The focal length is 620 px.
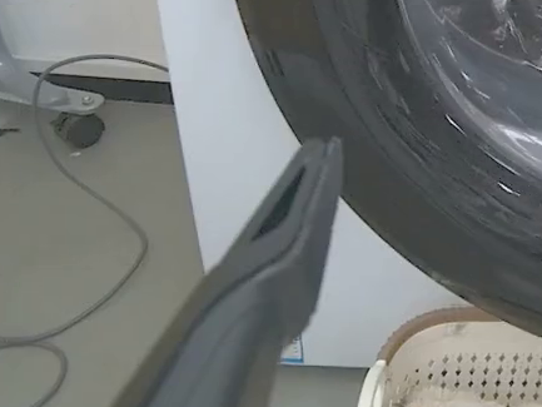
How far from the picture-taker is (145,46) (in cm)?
109.7

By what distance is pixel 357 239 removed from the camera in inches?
20.81

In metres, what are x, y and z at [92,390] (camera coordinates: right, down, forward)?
(-0.166, 0.180, 0.712)

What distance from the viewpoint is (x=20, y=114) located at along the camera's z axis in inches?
45.65

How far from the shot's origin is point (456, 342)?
1.738 ft

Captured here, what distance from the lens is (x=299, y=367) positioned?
2.259ft

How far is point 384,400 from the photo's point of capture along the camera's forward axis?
19.28 inches

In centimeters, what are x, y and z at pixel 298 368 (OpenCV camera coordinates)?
(3.2, 17.1, 68.7)

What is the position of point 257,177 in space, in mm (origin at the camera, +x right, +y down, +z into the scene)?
(-9, -21, 511)

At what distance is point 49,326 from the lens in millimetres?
791

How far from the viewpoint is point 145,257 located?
0.853 m

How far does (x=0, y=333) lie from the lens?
0.791 m
